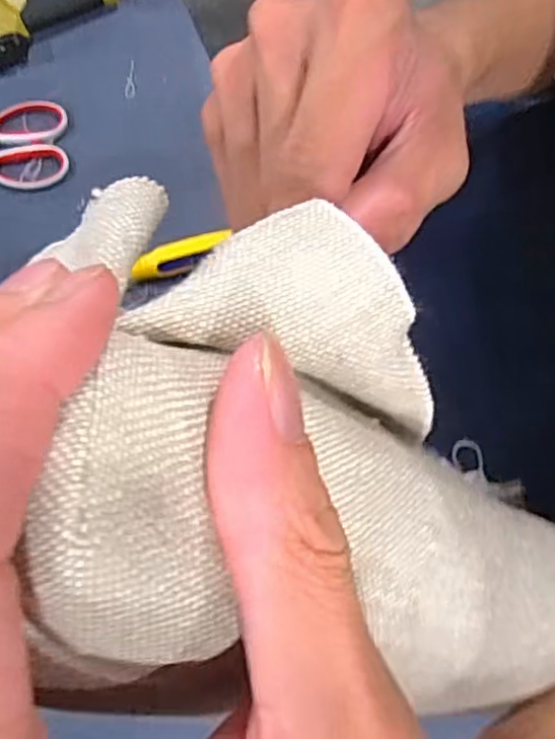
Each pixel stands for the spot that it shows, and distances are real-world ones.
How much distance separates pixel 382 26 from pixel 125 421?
0.383 ft

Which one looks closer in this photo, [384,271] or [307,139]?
[384,271]

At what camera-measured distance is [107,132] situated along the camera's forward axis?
687 mm

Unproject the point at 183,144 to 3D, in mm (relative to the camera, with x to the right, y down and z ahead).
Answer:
(-102, -248, 699)

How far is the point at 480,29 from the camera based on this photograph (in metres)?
0.248

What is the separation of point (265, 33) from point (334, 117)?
0.118 ft

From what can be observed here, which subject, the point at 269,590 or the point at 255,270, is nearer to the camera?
the point at 269,590

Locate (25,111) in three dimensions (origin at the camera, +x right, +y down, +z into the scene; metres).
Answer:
(-0.276, -0.284, 0.670)

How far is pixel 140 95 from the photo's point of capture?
0.700 meters

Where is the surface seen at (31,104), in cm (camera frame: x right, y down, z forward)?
(-27.0, -29.1, 67.1)

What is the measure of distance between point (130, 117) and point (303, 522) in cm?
68.3

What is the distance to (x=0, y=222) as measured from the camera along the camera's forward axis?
650 millimetres

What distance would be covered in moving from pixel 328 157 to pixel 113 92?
0.626m

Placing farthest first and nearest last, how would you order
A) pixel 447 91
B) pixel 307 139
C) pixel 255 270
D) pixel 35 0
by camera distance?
1. pixel 35 0
2. pixel 447 91
3. pixel 307 139
4. pixel 255 270

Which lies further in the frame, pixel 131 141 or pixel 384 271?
pixel 131 141

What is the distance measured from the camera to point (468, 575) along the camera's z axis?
177mm

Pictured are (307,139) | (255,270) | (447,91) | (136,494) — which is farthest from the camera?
(447,91)

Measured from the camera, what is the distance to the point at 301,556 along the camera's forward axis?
0.108 m

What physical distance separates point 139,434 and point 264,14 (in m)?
0.125

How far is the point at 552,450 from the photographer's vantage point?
34.0cm

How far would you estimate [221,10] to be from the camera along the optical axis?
155.5cm

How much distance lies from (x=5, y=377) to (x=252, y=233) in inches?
2.64

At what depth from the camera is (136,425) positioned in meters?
0.103
